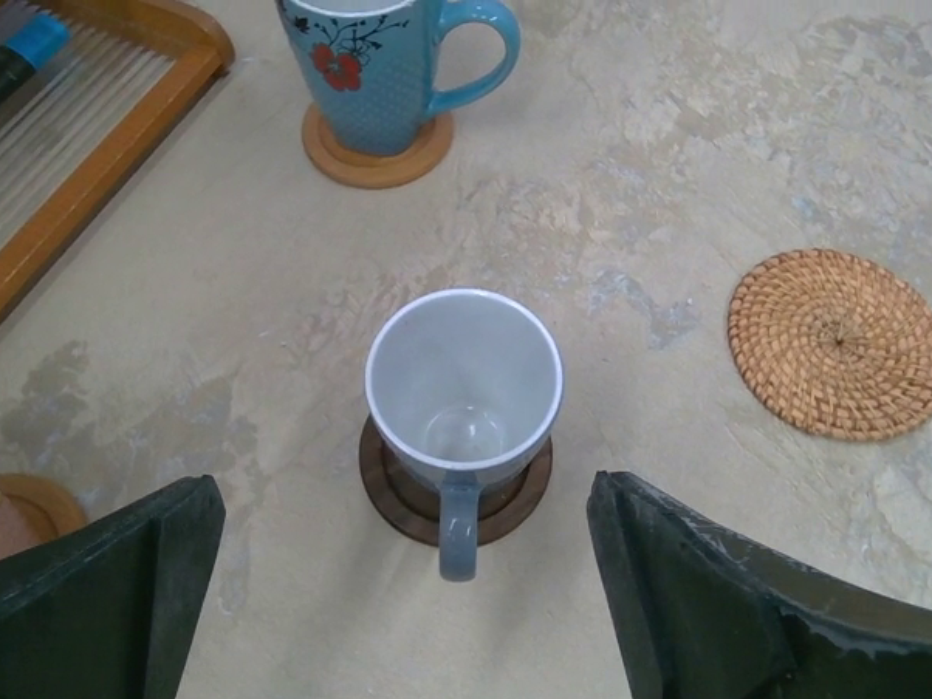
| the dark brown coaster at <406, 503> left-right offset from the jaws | 8 mm left. |
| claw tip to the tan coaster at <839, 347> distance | 275 mm. |
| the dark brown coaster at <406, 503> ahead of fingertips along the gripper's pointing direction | 80 mm. |
